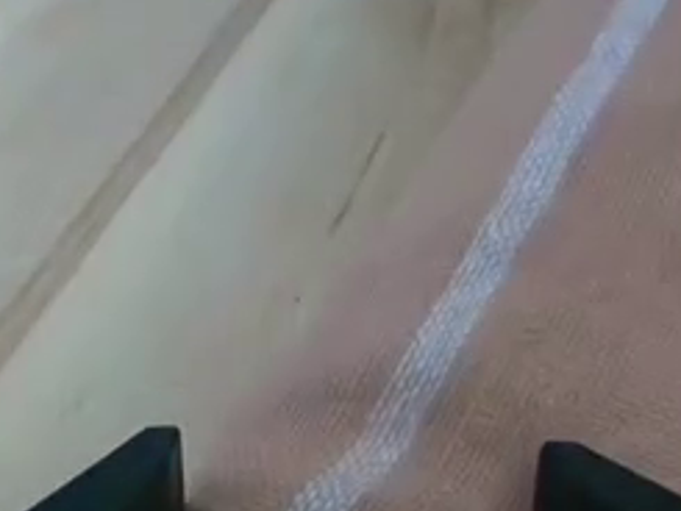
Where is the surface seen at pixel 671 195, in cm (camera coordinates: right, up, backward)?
(5.0, 0.9, -14.2)

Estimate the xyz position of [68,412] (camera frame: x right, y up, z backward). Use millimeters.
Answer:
(-43, -25, -137)

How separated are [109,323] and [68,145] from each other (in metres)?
0.039

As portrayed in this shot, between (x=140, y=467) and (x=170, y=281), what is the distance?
6.4cm

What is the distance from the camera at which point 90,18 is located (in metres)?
0.184

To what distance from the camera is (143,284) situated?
0.150 m

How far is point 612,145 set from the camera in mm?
144

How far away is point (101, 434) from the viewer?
0.135 m

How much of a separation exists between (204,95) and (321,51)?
2.5 cm

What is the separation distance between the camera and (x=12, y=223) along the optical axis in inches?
6.13

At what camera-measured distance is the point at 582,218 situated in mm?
136

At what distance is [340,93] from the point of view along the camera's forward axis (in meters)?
0.176

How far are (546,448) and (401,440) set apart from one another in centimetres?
1.8

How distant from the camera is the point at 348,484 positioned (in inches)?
4.38

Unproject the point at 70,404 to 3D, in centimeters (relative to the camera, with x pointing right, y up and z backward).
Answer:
(-4.3, -2.3, -13.8)

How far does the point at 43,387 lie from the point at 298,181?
0.190ft

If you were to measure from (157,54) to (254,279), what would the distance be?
0.184 feet

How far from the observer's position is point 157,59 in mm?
178
